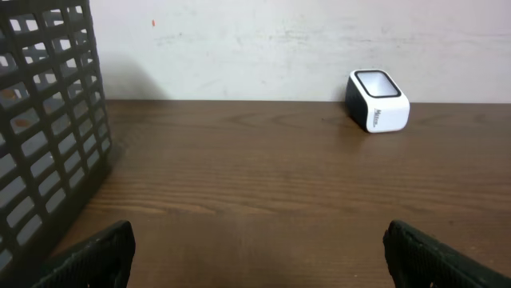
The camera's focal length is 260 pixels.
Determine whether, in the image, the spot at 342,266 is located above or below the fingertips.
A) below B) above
A) below
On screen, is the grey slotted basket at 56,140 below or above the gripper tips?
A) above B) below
A) above
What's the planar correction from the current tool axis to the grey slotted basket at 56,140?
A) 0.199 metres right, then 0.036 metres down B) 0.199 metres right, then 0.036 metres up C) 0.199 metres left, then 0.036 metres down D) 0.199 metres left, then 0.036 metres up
C) 0.199 metres left, then 0.036 metres down
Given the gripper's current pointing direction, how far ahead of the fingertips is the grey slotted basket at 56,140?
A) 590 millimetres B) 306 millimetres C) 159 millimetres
C) 159 millimetres
